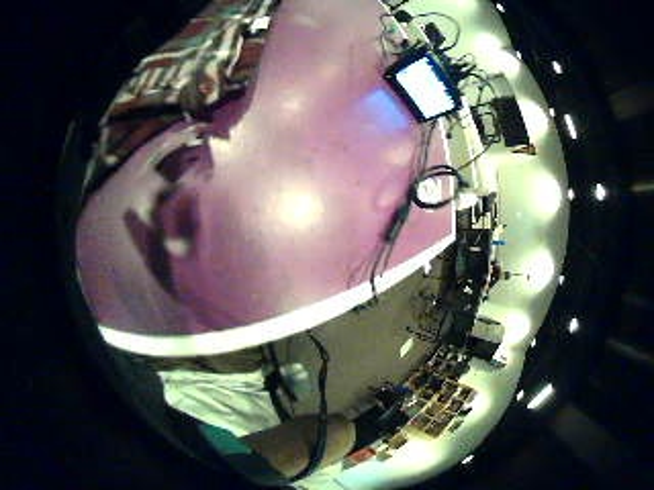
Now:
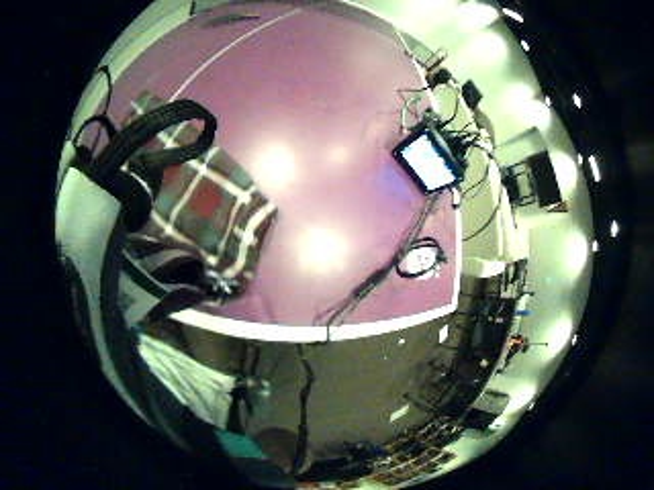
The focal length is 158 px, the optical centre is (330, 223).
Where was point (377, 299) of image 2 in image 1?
[406, 236]
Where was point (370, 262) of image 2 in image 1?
[389, 199]
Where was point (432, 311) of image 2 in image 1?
[440, 242]
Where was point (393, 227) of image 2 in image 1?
[400, 158]
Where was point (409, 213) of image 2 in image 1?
[412, 142]
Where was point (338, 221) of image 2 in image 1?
[349, 151]
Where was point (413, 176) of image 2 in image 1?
[409, 103]
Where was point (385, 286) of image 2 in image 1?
[410, 221]
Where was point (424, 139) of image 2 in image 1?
[424, 63]
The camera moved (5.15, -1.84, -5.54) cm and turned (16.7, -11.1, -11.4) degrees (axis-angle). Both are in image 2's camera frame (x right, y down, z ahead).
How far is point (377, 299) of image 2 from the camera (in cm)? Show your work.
In image 1: (406, 236)
Lens distortion: too large to triangulate
Depth by eye ≈ 22.2 cm
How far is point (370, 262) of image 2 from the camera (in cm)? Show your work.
In image 1: (389, 199)
Lens distortion: small
Without the rotation = (389, 199) rotated by (-16.7, 11.1, 11.4) degrees = (427, 262)
Parallax in x = 427 - 370 = 57 px
Pixels from centre = 427 - 330 = 97 px
Depth = (focal length * move right - pixels from centre * move ahead) / parallax = (158 * 5.15 - 97 * (-5.54)) / 57 = (813.7 - (-537.38)) / 57 = 1351.08 / 57 = 23.7 cm
